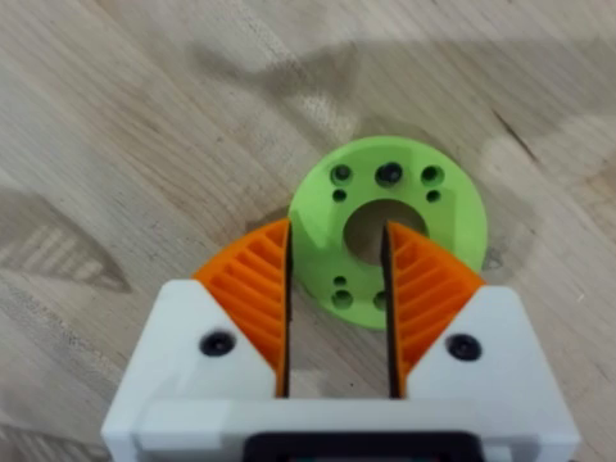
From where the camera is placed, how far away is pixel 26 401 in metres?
0.263

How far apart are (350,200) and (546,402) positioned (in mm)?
119

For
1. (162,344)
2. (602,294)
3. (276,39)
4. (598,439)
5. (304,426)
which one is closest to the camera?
(304,426)

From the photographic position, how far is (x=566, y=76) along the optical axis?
0.202 meters

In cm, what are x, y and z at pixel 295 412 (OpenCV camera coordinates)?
(-0.2, 3.8, 10.0)

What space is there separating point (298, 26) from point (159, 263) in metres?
0.130

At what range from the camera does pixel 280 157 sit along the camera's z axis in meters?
0.219

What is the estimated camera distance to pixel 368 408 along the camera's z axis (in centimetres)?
10.0

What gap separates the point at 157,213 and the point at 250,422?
0.152 m

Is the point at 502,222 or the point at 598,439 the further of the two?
the point at 598,439

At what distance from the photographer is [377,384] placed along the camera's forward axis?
0.819 ft

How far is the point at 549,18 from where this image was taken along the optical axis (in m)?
0.196

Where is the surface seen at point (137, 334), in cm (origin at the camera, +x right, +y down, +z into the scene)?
(-8.7, 5.3, 24.8)

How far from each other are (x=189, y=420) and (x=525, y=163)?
183 mm

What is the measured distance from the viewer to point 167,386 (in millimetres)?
110

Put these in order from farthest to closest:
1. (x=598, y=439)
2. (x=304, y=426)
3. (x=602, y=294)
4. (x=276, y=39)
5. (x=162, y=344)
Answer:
(x=598, y=439)
(x=602, y=294)
(x=276, y=39)
(x=162, y=344)
(x=304, y=426)

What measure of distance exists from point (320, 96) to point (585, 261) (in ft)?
0.495

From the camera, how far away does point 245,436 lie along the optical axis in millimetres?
97

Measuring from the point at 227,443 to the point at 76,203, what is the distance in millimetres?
172

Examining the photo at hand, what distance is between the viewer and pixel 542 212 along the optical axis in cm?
21.8

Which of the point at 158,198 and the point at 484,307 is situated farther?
the point at 158,198

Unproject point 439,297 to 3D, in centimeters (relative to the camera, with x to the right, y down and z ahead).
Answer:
(4.0, 2.0, 14.1)

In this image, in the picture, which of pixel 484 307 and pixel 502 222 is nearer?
pixel 484 307
